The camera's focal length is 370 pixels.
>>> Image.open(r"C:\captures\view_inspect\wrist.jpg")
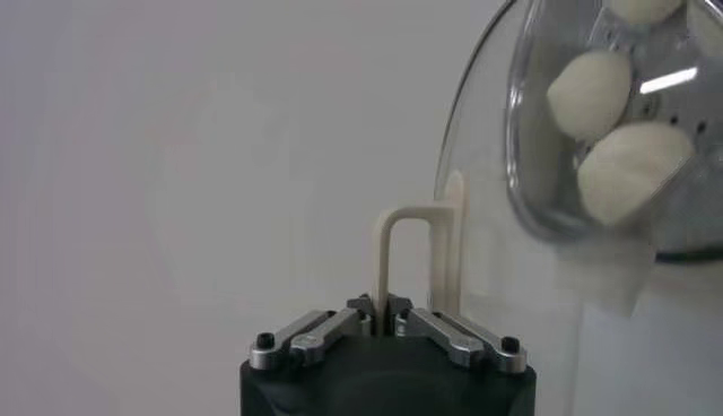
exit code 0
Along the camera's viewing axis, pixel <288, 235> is 599mm out.
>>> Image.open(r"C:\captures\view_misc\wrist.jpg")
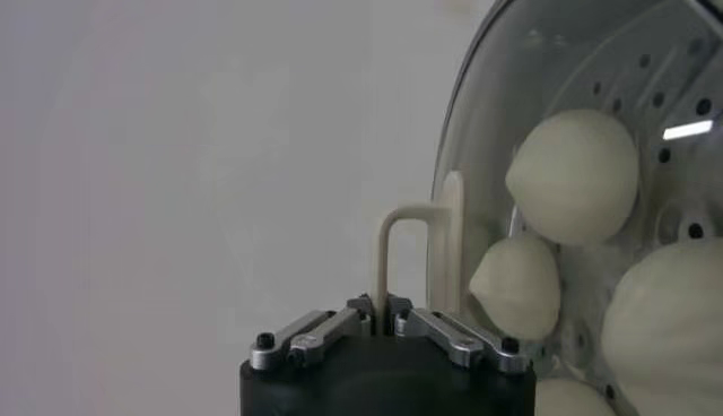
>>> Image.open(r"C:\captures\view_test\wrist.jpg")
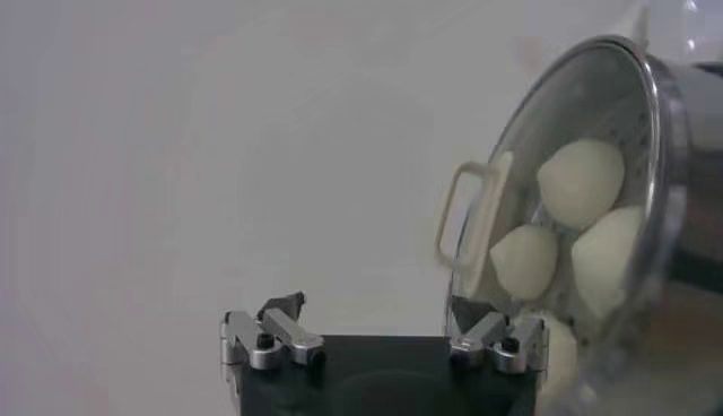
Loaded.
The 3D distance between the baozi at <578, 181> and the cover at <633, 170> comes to 40mm.
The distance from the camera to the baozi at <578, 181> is 318mm.
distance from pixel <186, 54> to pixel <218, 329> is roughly 480mm
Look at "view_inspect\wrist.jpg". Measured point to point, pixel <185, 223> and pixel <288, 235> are 166mm apart.
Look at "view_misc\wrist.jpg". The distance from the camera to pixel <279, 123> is 518mm.
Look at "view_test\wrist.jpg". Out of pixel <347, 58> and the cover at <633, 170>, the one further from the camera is pixel <347, 58>.
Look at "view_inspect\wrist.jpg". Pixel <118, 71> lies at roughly 578mm from the camera.
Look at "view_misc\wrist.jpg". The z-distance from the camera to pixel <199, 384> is 521mm.
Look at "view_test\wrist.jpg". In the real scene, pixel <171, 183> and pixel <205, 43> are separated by 253mm, point to point.
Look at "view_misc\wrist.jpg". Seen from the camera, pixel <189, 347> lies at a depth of 524mm.
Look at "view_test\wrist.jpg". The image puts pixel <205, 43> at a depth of 652mm.
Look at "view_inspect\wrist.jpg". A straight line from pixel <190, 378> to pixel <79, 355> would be 179mm long.
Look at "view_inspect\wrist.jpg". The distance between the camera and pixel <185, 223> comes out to 595mm.
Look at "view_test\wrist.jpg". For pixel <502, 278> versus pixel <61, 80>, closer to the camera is pixel <502, 278>.
